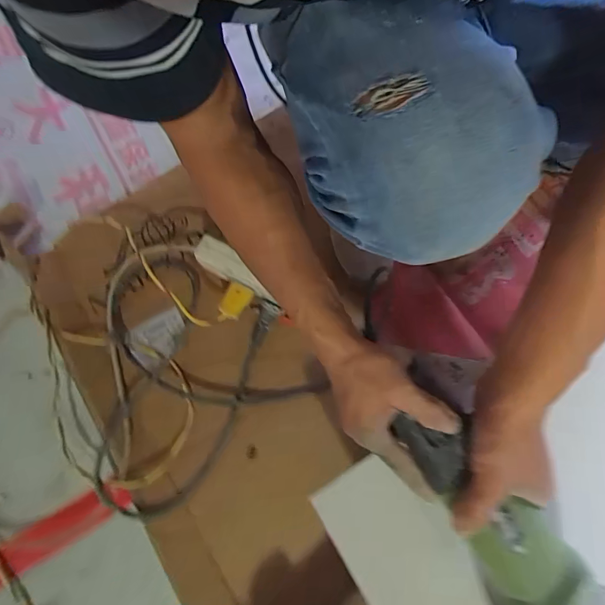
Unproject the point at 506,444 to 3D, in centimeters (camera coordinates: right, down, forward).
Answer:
(14.6, 10.1, 27.9)

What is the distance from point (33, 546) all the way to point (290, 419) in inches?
12.92

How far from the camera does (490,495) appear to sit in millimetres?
282

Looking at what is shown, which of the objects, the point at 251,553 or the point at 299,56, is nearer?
the point at 299,56

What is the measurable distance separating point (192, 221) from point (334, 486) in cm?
40.7

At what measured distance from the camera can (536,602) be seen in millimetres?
290

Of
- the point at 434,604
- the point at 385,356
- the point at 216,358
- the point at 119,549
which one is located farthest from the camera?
the point at 216,358

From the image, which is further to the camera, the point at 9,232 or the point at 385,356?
the point at 9,232

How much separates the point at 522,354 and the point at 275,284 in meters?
0.20

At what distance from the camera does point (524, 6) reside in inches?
11.32

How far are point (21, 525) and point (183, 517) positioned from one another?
0.649 feet

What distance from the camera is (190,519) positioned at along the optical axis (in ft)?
1.56

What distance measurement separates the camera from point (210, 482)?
1.629ft

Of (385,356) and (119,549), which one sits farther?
(119,549)

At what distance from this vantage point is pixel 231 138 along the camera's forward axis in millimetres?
320

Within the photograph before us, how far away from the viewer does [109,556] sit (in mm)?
491

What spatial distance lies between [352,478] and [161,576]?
0.898 feet

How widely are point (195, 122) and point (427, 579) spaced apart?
44.0 centimetres

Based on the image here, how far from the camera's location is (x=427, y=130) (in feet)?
0.56

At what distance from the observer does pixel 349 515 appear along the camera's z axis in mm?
375

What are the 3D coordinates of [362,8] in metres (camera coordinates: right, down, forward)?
(0.034, -0.165, 0.211)

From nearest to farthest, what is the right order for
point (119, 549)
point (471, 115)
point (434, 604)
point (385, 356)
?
point (471, 115) → point (385, 356) → point (434, 604) → point (119, 549)

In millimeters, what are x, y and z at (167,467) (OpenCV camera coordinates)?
(-167, 205, 513)
